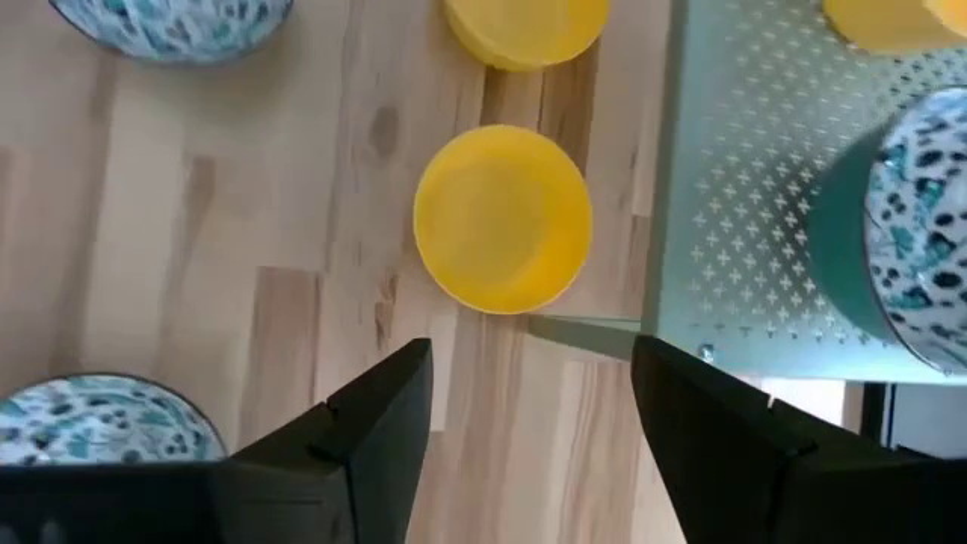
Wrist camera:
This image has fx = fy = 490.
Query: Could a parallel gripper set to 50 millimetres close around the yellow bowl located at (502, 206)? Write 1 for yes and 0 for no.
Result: 0
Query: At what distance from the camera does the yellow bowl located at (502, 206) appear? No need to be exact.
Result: 358 millimetres
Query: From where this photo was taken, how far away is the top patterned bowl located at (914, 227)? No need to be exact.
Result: 173 millimetres
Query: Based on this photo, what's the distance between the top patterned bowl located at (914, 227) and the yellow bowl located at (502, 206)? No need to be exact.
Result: 237 millimetres
